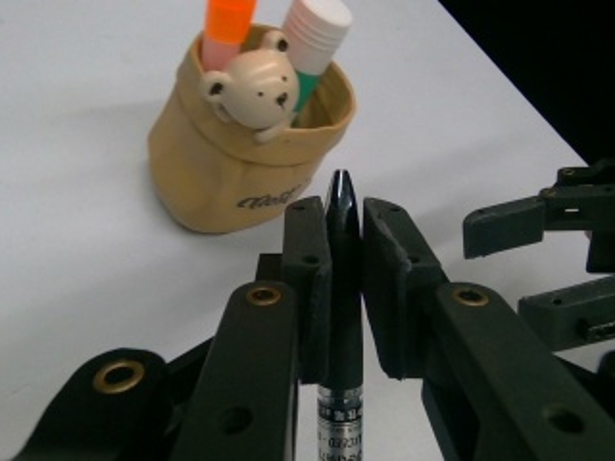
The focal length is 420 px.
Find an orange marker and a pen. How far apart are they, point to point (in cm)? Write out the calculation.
Orange marker: pixel (227, 24), depth ~ 14.7 cm
Pen: pixel (343, 317), depth ~ 9.2 cm
Difference in the image plane ~ 9.9 cm
Depth difference = 14.7 - 9.2 = 5.5 cm
Distance = sqrt(difference in the image plane**2 + depth difference**2) = sqrt(9.9**2 + 5.5**2) = 11.3 cm
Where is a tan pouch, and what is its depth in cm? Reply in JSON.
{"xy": [233, 164], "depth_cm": 17.0}
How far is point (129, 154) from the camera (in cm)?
21.9
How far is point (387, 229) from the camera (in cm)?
8.6
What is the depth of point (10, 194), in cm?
18.2
